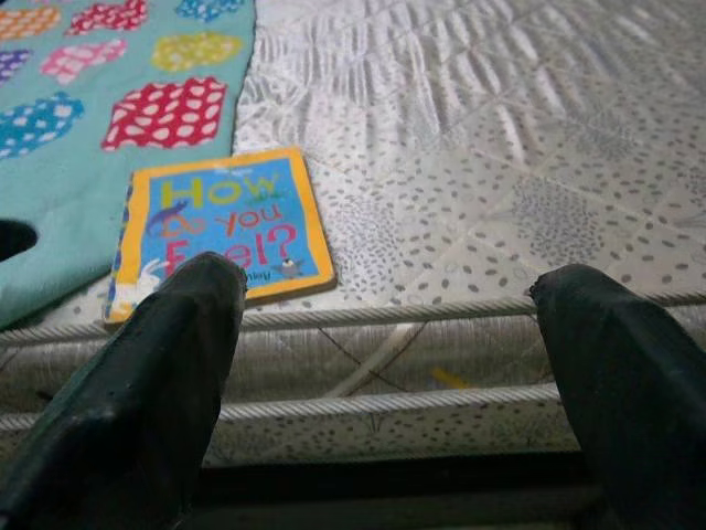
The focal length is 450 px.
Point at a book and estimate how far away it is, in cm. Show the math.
Position in the image: (215, 232)
Endpoints: (118, 248), (319, 216)
Span in the image = √((319 - 118)² + (248 - 216)²) = 204 px
Actual span ≈ 17.2 cm
Depth = focal length · actual span / span in the image = 450 · 17.2 / 204 = 37.9 cm
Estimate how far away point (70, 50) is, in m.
0.690
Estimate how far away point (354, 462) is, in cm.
44.3
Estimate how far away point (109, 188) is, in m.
0.444
